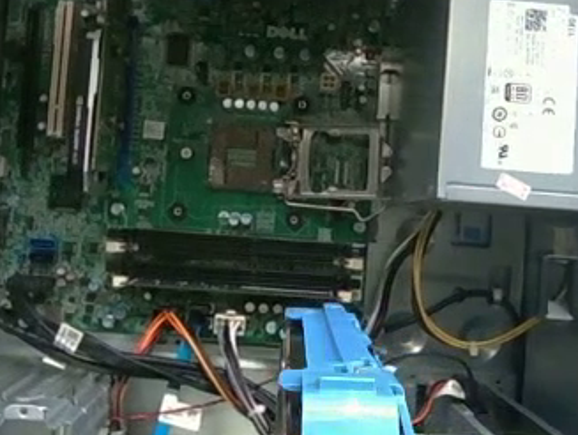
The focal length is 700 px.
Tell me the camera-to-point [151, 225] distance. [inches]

17.7

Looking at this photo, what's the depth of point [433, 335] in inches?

16.6

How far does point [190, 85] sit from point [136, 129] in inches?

1.7

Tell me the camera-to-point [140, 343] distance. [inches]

16.0

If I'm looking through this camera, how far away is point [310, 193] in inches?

17.4

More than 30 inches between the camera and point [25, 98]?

No.

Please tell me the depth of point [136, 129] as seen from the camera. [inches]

17.7

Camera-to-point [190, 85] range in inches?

17.8

